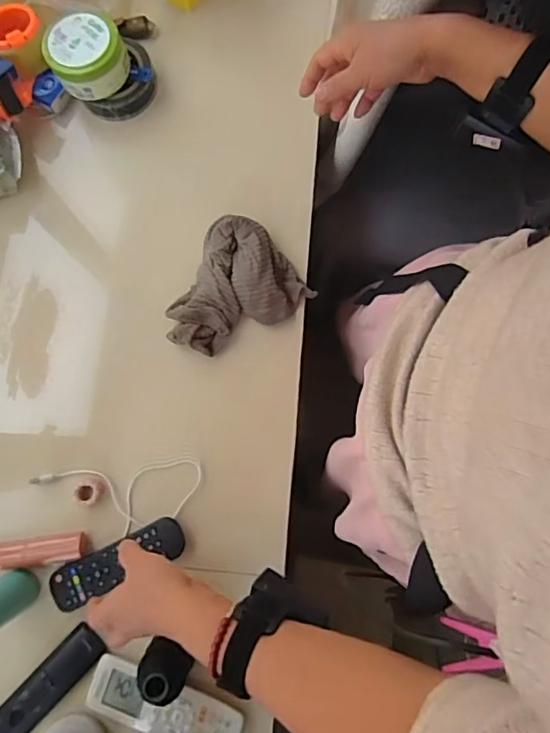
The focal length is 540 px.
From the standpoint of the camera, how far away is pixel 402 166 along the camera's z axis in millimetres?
803

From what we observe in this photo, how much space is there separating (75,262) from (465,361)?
1.631 m

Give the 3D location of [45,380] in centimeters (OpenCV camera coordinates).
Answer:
(-67.9, 3.3, 160.7)

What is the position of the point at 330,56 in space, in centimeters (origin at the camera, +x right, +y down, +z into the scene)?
(5.2, -29.7, 49.2)

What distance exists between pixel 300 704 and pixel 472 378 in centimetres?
24.2

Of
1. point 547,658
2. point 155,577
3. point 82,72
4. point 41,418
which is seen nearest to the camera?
point 547,658

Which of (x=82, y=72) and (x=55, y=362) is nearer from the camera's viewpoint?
(x=82, y=72)

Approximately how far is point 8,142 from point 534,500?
707 mm

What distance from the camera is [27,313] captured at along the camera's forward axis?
160.2 centimetres

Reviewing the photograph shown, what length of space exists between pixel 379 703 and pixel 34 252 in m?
1.555

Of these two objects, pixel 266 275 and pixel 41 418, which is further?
pixel 41 418

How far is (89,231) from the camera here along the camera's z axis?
1728 millimetres

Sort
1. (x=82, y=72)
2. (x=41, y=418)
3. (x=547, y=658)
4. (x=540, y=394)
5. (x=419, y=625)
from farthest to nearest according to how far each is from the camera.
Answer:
1. (x=41, y=418)
2. (x=82, y=72)
3. (x=419, y=625)
4. (x=540, y=394)
5. (x=547, y=658)

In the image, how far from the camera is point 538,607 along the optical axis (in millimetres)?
213

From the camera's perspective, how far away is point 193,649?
442 mm

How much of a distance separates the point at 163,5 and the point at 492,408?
747 mm

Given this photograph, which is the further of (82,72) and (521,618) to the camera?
(82,72)

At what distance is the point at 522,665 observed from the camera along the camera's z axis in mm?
219

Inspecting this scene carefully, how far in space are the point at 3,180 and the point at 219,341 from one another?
0.344m

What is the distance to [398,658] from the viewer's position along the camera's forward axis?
40.5cm

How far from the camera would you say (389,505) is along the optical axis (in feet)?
1.341

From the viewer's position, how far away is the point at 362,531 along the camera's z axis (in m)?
0.512

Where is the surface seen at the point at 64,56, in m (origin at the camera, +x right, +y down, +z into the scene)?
(-0.256, -0.377, 0.620)
